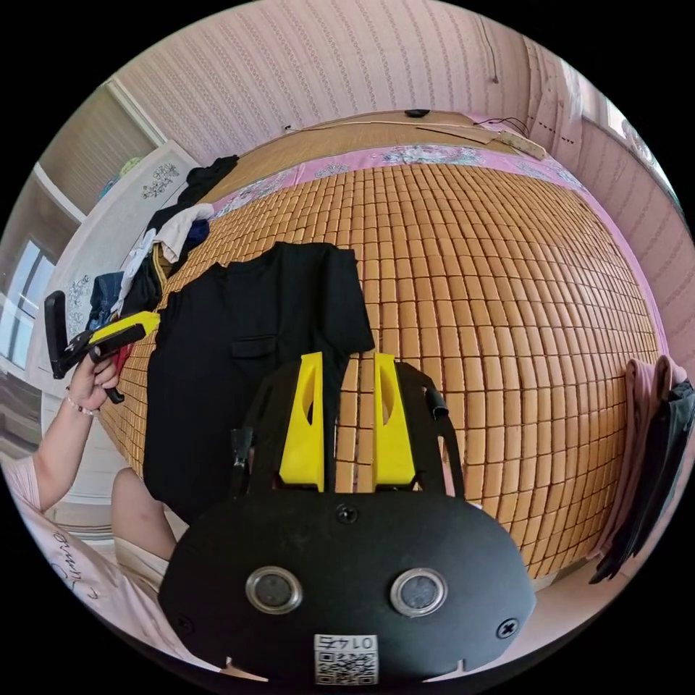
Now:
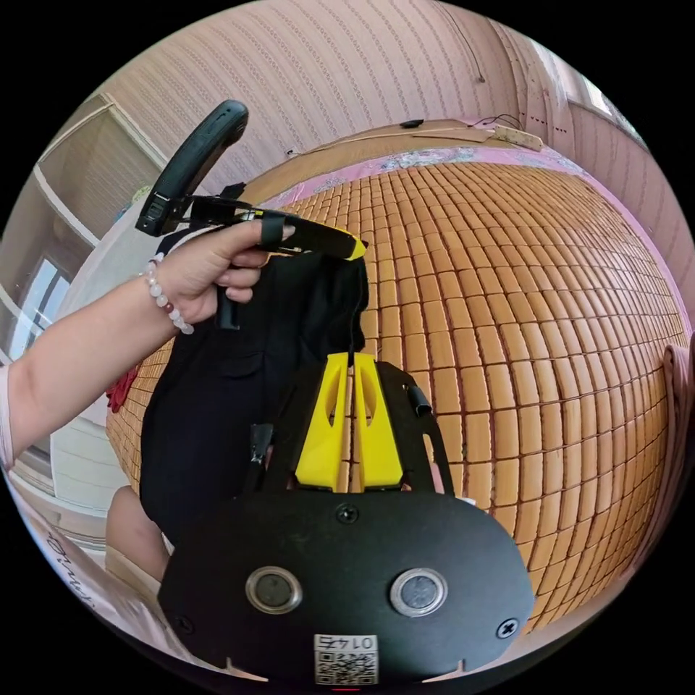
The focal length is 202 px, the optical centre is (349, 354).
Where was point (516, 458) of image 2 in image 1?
[482, 429]
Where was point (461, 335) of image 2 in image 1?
[446, 332]
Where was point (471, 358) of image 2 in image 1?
[453, 351]
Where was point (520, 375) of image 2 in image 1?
[490, 367]
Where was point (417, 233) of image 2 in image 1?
[416, 236]
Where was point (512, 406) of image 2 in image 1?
[481, 389]
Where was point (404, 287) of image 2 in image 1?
[402, 285]
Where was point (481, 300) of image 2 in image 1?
[465, 304]
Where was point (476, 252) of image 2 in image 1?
[466, 260]
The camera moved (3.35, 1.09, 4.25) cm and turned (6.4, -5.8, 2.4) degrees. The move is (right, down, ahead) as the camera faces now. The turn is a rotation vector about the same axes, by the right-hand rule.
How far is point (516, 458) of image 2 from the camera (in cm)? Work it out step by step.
Same point in image 1: (482, 429)
Lens distortion: too large to triangulate
Depth by eye ≈ 12.0 cm
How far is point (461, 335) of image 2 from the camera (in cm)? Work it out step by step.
Same point in image 1: (446, 332)
Lens distortion: too large to triangulate
Depth by eye ≈ 18.1 cm
